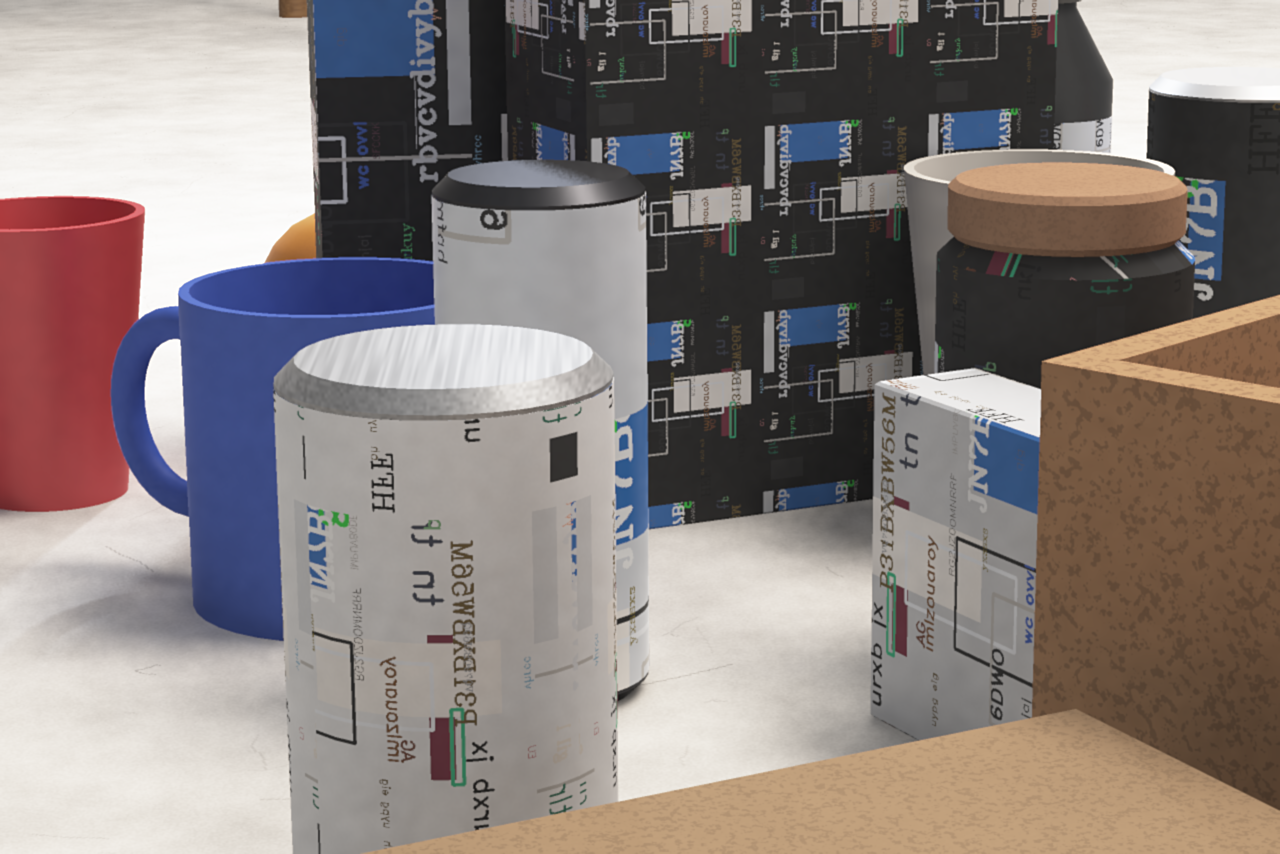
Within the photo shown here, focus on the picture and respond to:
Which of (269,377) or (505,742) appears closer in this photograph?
(505,742)

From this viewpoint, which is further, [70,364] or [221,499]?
[70,364]

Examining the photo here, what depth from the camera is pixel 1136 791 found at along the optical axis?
0.472m

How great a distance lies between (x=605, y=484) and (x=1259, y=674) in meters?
0.128

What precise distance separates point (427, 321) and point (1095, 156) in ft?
0.798

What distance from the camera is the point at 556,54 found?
32.51 inches

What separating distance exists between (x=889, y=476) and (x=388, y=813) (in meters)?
0.190

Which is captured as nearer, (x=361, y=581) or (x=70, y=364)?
(x=361, y=581)

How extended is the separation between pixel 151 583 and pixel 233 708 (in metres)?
0.115

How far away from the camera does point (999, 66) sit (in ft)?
2.841

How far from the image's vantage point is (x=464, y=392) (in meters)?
0.504

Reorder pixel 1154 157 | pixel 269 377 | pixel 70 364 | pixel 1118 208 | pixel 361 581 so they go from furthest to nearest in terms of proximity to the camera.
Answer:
pixel 1154 157 → pixel 70 364 → pixel 269 377 → pixel 1118 208 → pixel 361 581

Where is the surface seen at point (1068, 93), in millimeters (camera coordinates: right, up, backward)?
(172, 134, -1097)

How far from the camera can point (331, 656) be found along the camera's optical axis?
1.704 feet

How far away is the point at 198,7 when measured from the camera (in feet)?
8.446

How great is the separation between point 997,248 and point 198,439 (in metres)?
0.227

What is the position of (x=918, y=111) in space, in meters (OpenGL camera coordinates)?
(0.087, 0.099, -0.857)

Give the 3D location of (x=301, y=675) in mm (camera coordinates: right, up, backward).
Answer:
(-65, -48, -529)

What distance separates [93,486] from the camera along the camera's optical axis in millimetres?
879

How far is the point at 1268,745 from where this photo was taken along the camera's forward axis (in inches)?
20.12

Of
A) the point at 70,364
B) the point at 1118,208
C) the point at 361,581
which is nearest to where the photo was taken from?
the point at 361,581

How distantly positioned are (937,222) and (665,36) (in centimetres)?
9.8

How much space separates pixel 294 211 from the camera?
1.439 m
